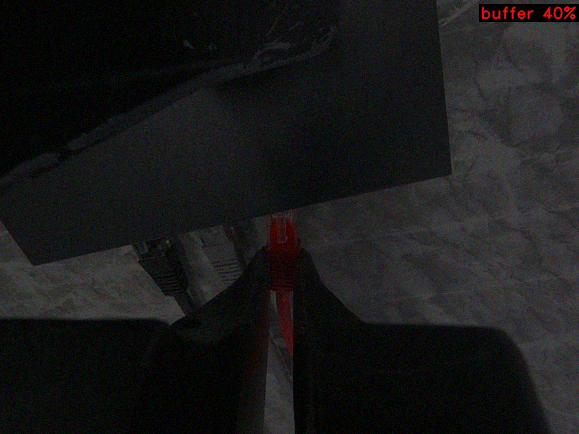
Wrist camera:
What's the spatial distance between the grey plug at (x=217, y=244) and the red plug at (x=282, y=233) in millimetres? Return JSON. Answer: {"result_mm": 28}
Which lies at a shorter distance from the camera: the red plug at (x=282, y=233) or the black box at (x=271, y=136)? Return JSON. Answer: {"result": "black box"}
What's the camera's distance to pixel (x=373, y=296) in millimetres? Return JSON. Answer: {"result_mm": 165}
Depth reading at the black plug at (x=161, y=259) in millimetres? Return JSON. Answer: {"result_mm": 146}
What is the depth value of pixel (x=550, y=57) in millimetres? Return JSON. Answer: {"result_mm": 117}
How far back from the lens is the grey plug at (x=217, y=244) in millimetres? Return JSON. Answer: {"result_mm": 143}
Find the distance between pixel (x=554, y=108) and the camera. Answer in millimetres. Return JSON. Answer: {"result_mm": 124}
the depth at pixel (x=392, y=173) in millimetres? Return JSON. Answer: {"result_mm": 112}
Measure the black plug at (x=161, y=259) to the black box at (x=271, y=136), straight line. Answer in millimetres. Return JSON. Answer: {"result_mm": 74}
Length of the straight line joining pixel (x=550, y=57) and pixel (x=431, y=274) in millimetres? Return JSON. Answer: {"result_mm": 92}
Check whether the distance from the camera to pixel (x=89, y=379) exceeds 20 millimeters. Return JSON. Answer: {"result": true}
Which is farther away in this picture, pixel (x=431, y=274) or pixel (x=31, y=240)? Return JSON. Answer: {"result": "pixel (x=431, y=274)"}
